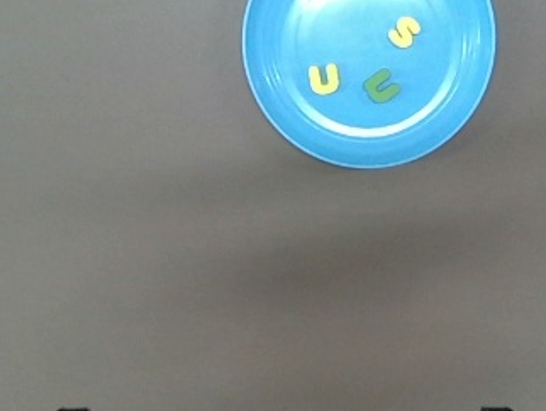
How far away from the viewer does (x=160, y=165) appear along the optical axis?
1.864 ft

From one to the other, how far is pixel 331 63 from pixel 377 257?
17.2cm

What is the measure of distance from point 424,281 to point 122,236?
26.7 centimetres

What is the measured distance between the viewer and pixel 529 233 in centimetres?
55.4

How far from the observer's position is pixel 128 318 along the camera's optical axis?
609 mm

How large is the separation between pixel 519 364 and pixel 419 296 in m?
0.114

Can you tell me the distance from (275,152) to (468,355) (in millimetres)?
254

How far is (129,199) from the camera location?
0.579m

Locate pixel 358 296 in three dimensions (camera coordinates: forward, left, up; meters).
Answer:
(0.582, -0.076, -0.080)

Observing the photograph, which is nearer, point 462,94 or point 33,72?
point 462,94

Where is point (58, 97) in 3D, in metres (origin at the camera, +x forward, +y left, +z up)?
(0.561, 0.178, 0.090)

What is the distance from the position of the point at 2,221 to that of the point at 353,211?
0.307 metres

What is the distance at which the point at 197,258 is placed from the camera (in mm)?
587

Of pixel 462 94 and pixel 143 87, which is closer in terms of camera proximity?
pixel 462 94

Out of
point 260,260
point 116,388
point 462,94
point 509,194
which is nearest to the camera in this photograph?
point 462,94

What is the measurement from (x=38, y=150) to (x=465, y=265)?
0.381m

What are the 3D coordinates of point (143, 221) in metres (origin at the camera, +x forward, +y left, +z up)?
(0.583, 0.111, -0.013)

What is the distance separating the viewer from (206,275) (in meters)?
0.591

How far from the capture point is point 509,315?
1.884ft

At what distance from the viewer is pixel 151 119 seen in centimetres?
55.8

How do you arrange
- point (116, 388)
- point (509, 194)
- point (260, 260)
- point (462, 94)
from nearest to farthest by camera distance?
point (462, 94) < point (509, 194) < point (260, 260) < point (116, 388)

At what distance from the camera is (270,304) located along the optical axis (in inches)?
23.32

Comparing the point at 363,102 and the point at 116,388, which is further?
the point at 116,388
